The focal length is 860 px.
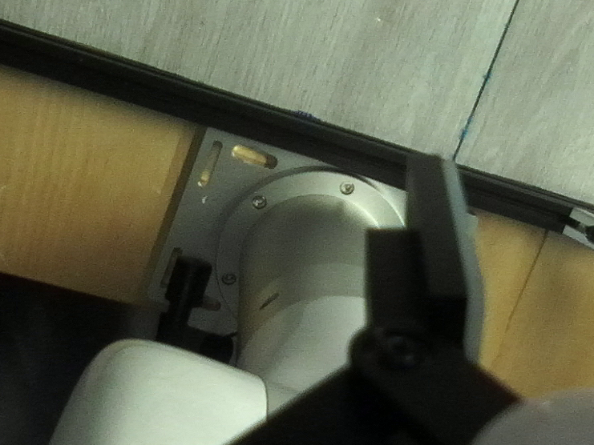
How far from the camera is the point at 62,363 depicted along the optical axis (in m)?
0.77

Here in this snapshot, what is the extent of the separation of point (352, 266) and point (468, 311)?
0.30 m

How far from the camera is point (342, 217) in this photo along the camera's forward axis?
1.509 feet

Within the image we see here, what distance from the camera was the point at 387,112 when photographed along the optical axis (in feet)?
1.72

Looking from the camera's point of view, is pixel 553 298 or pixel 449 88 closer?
pixel 449 88

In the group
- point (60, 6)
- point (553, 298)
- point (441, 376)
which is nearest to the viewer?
point (441, 376)

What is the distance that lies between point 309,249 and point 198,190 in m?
0.12

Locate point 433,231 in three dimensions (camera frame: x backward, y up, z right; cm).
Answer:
(-12.1, -0.1, 1.9)

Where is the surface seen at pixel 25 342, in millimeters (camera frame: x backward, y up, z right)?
(-770, -103, -234)

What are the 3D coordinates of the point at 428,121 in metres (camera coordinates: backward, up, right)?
(-0.526, 0.062, 0.081)

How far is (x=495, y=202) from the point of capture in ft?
1.76

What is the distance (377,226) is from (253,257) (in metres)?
0.07

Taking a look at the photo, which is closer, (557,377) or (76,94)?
(76,94)

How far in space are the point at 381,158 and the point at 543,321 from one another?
160mm

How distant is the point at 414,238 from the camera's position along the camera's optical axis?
4.82 inches

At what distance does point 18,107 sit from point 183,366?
0.28 metres

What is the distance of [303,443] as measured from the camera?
10.1 centimetres

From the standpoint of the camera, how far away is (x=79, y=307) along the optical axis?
733 millimetres

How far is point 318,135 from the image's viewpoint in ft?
1.71

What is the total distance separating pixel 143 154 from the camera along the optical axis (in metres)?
0.53

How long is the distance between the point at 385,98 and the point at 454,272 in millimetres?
416

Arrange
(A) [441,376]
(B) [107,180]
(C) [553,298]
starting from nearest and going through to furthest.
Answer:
(A) [441,376] → (B) [107,180] → (C) [553,298]
